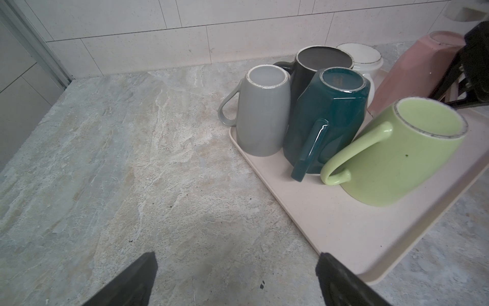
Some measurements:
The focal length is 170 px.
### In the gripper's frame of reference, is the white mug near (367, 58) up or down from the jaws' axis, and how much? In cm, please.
10.6 up

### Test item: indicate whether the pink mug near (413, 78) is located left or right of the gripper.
right

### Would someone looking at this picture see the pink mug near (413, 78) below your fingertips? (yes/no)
no

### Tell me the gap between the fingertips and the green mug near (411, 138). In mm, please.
186

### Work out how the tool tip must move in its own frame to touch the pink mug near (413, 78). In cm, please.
24.7 to the right, then 8.0 up, then 19.4 forward

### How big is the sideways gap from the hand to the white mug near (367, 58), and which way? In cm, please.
21.2 to the right

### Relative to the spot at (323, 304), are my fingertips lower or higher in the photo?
higher

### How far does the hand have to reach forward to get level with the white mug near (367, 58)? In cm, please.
24.7

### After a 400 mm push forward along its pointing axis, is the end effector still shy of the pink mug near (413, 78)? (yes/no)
no

